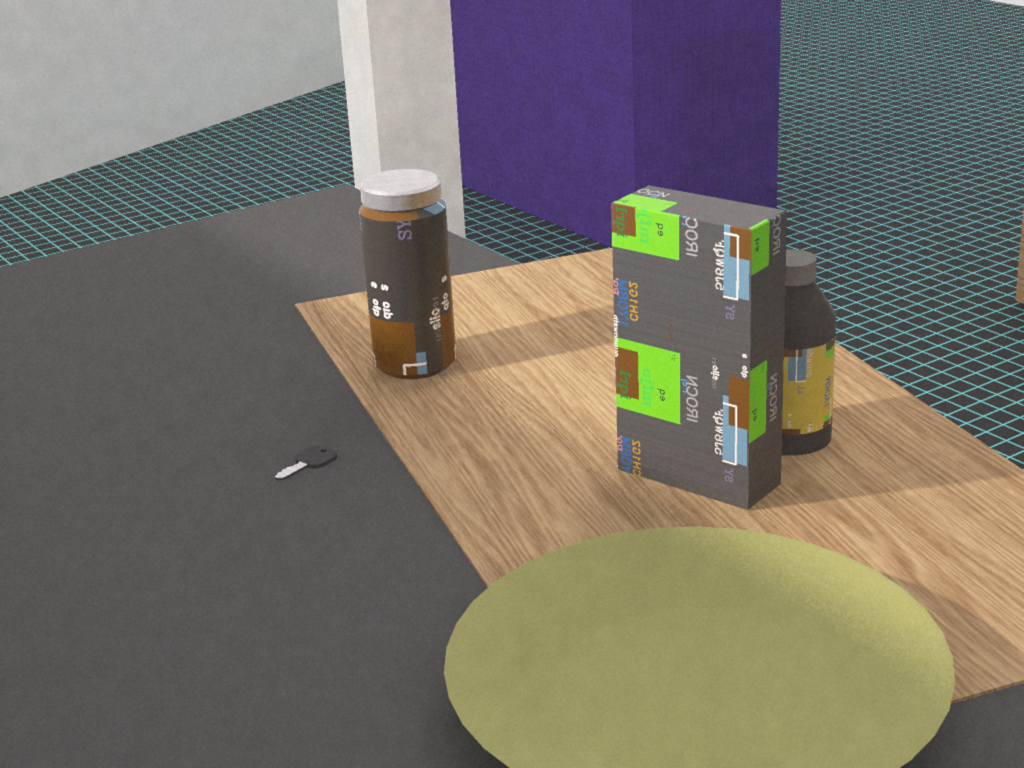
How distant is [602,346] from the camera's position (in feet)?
3.905

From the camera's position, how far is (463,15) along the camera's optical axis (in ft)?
13.649

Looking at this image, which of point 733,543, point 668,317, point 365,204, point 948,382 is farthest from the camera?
point 948,382

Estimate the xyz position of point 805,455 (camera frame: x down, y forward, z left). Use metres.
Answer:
(0.046, 1.016, -0.187)

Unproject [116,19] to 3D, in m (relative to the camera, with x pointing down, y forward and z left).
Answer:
(-1.082, 4.731, 1.174)

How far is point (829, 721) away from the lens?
760mm

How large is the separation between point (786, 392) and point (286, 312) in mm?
464

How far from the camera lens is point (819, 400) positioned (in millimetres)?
1005

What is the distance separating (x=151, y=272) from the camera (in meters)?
1.392

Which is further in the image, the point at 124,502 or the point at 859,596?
the point at 124,502

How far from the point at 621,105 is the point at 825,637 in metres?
2.984

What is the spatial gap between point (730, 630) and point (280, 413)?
1.347ft

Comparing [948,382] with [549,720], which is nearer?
[549,720]

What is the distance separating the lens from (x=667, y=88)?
3703 millimetres

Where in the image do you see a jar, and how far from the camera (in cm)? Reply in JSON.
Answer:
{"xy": [407, 273], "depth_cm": 111.3}

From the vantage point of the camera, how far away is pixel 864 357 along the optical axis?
3236 millimetres

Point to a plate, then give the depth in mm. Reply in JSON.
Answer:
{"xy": [698, 657], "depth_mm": 813}

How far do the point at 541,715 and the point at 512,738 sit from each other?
35 millimetres

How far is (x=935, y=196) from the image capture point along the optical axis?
412.9cm
